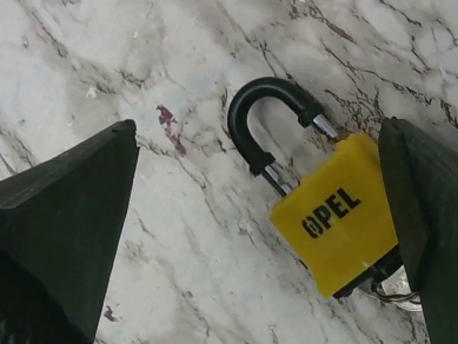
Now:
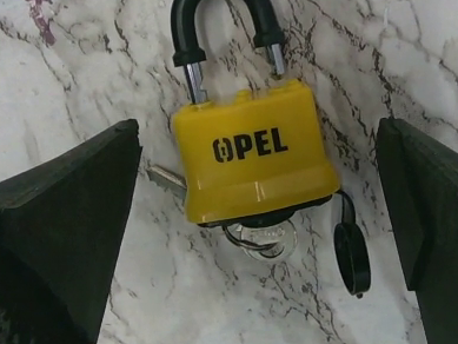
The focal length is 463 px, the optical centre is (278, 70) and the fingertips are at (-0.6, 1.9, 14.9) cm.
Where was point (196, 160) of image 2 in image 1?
[299, 243]
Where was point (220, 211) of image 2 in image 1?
[337, 279]
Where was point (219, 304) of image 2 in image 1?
out of view
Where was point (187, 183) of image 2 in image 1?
[305, 262]
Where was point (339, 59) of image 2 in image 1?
[411, 117]
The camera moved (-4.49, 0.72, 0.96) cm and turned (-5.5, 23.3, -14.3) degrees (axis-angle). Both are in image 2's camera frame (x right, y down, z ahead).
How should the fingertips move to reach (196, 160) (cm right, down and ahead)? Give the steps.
In image 1: (299, 243)
Lens distortion: small
Corrected for the turn = (299, 243) rotated by (5.5, -23.3, 14.3) degrees = (65, 182)
Parallax in x = 65 - 196 = -131 px
Pixels from centre = 65 - 278 = -213 px
Depth = (focal length * move right - pixels from centre * move ahead) / parallax = (463 * (-4.49) - (-213) * 0.96) / (-131) = (-2078.87 - (-204.48)) / (-131) = -1874.39 / (-131) = 14.3 cm
Right of the camera = (x - centre x) * depth / focal length = (196 - 278) * 14.3 / 463 = -2.5 cm
Down from the camera = (y - centre y) * depth / focal length = (160 - 70) * 14.3 / 463 = 2.8 cm
Offset = (right, down, depth) - fingertips = (-2.5, 2.8, 14.3) - (-0.6, 1.9, 14.9) = (-1.9, 0.9, -0.6) cm
Is that point where the fingertips would close? yes
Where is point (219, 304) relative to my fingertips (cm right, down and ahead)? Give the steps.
In image 1: out of view, so can't triangulate
Depth by eye: about 18.5 cm
Right of the camera = (x - centre x) * depth / focal length = (219 - 278) * 18.5 / 463 = -2.4 cm
Down from the camera = (y - centre y) * depth / focal length = (304 - 70) * 18.5 / 463 = 9.3 cm
Offset = (right, down, depth) - fingertips = (-2.4, 9.3, 18.5) - (-0.6, 1.9, 14.9) = (-1.8, 7.4, 3.6) cm
Is that point where the fingertips would close? no
